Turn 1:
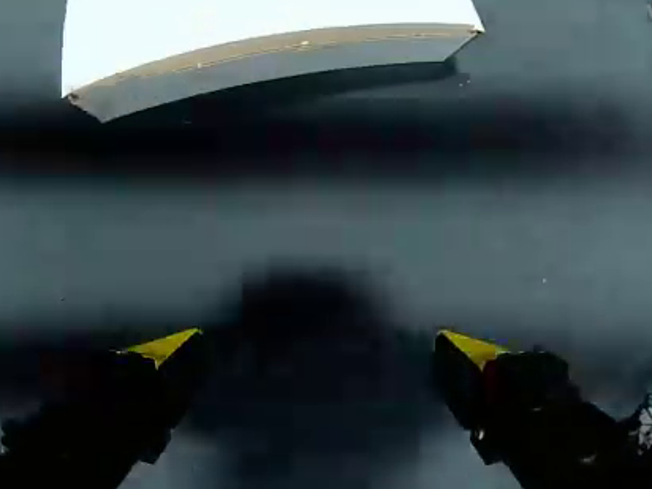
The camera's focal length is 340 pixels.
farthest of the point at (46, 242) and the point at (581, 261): the point at (581, 261)
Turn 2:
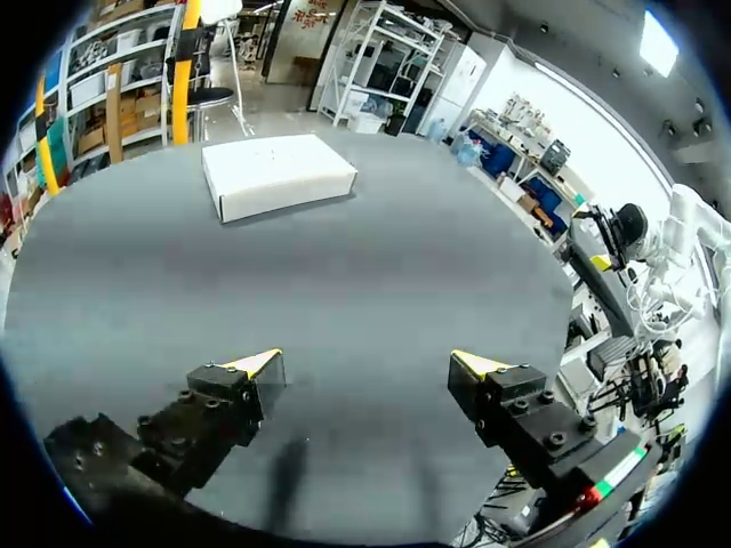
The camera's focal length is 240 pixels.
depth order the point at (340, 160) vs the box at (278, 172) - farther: the point at (340, 160)
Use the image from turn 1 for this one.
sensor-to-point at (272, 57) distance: 0.13 metres
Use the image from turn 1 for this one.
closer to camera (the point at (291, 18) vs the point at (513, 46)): the point at (291, 18)
